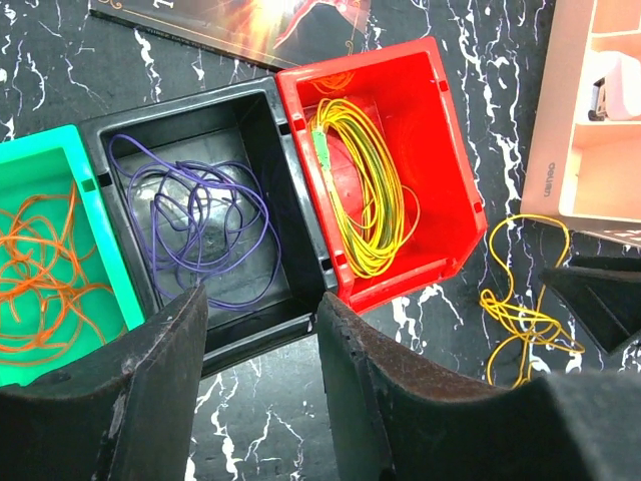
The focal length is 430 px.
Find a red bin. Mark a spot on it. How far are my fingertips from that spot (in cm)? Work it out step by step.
Where the fingertips would meet: at (258, 296), depth ≈ 14.9 cm
Red bin: at (390, 79), depth ≈ 32.6 cm
Forward = object depth - fingertip depth = 32.6 - 14.9 = 17.7 cm
Right of the fingertips ≈ 9.7 cm
Down from the fingertips ≈ -14.2 cm
Straight-line distance = √(forward² + right² + down²) = √(17.7² + 9.7² + (-14.2)²) = 24.7 cm
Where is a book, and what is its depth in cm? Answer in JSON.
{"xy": [283, 34], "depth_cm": 34.0}
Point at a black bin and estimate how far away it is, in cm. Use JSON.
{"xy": [221, 112], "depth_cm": 28.3}
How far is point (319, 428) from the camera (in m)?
0.362
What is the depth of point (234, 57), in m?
0.336
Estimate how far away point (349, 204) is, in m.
0.361
